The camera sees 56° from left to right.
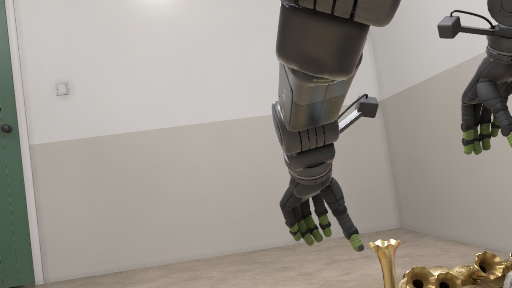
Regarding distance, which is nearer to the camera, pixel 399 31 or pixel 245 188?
pixel 399 31

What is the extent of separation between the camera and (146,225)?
3.21m

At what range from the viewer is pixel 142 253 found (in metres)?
3.19

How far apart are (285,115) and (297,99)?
0.277ft

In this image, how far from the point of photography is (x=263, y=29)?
3389 millimetres

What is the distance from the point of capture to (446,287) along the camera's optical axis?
153.2 cm

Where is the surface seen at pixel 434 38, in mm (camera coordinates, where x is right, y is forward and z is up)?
(945, 2567, 559)

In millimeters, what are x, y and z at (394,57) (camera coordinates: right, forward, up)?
(887, 3102, 554)

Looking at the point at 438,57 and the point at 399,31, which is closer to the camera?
the point at 438,57

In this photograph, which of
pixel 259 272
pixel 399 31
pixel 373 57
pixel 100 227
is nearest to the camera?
pixel 259 272

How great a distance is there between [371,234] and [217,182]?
1.09 m

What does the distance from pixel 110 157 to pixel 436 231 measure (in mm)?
2101

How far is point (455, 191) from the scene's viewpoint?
2.56 metres

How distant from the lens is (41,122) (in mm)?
3191

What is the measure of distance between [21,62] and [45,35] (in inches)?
9.36

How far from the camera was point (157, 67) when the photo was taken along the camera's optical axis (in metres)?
3.29

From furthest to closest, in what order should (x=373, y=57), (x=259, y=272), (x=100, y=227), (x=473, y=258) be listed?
(x=373, y=57), (x=100, y=227), (x=259, y=272), (x=473, y=258)

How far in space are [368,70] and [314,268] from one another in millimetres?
1618

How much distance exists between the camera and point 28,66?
10.533 feet

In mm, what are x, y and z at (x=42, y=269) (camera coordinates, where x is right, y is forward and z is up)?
(-1370, 3111, -805)

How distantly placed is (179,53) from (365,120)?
1375mm

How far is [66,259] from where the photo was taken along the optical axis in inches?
123.58
